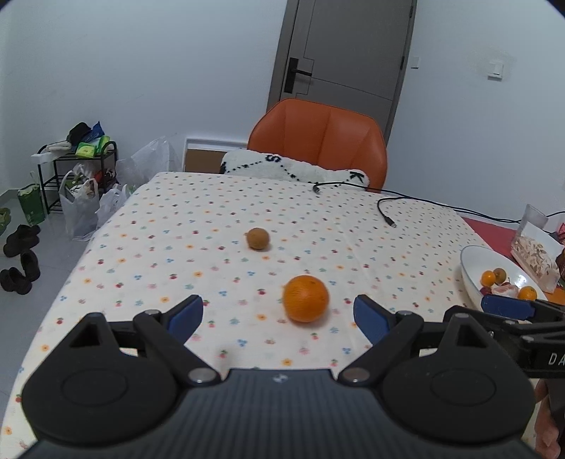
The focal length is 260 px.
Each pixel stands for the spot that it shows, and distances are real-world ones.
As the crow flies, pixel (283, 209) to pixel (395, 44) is 1752 millimetres.
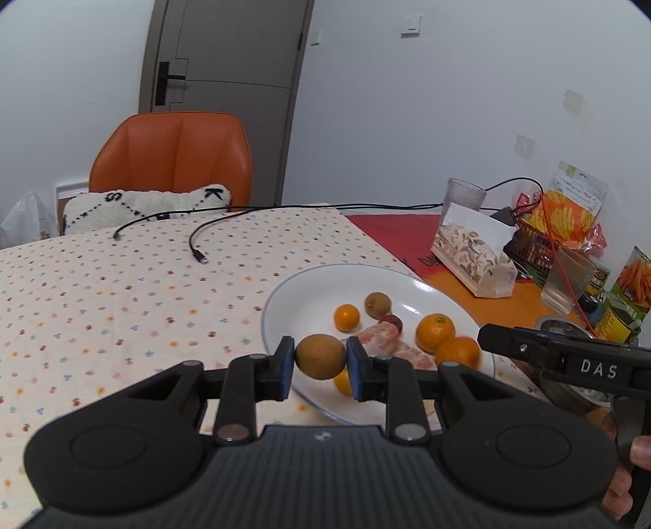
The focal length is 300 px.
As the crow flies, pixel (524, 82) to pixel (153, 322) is 962 millimetres.
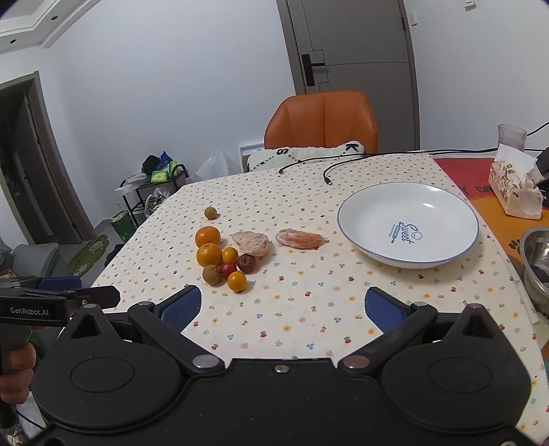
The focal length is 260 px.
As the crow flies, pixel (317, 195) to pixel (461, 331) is 457 millimetres.
